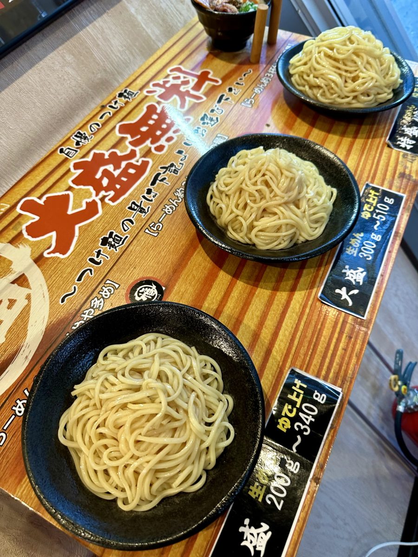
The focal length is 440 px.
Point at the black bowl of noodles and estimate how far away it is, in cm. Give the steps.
Location: (58, 456)
Edges: (67, 528), (215, 320)
Size in the image = √((215 - 67)² + (528 - 320)²) = 255 px
True size ≈ 22.0 cm
Distance from the camera = focal length × true size / size in the image = 440 × 22.0 / 255 = 38.0 cm
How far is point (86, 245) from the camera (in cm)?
55.9
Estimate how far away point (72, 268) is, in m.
0.538
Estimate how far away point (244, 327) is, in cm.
48.5
